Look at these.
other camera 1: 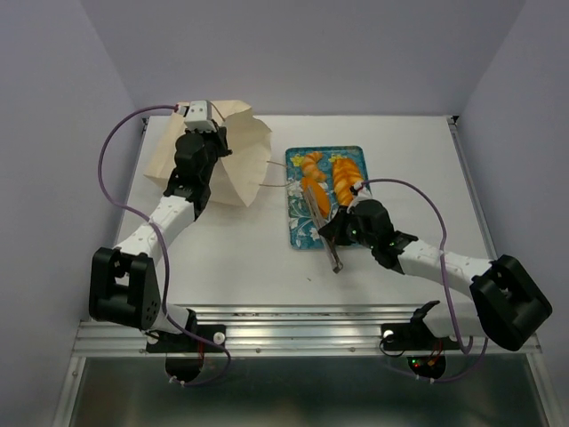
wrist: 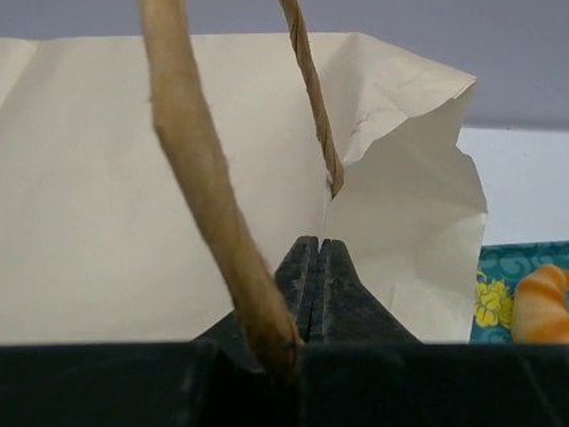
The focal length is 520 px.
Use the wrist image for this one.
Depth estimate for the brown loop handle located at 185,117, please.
4.2 centimetres
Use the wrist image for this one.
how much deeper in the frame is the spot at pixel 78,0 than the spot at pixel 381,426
41.0 centimetres
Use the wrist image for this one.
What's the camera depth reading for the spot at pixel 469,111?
56.7 centimetres
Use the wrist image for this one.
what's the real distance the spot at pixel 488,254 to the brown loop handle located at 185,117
47.2 centimetres
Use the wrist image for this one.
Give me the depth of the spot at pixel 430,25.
46.8 centimetres
